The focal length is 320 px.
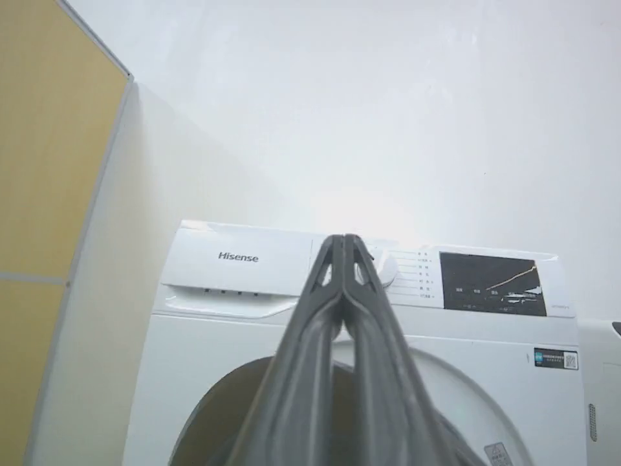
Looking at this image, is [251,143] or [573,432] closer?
[573,432]

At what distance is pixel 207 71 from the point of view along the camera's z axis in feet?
3.592

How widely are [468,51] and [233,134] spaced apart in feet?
2.738

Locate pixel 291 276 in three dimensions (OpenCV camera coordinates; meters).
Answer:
(-0.029, 0.064, 0.483)

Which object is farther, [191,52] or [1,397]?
[191,52]

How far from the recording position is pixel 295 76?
1061 millimetres

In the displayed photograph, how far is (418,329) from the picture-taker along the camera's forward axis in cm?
44.2

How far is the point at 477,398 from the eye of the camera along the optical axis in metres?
0.417

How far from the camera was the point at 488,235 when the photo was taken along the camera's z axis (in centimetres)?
88.2

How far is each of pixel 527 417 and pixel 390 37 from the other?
3.701ft

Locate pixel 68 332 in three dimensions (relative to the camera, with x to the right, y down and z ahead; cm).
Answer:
(-67.4, 27.8, 94.9)

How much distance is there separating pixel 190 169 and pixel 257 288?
0.678 meters

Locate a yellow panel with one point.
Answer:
(2,193)

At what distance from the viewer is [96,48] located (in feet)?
3.008

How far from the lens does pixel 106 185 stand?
1.019 m

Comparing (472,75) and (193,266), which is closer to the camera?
(193,266)

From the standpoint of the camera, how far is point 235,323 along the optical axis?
46.2cm

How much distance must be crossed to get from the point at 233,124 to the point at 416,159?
594mm
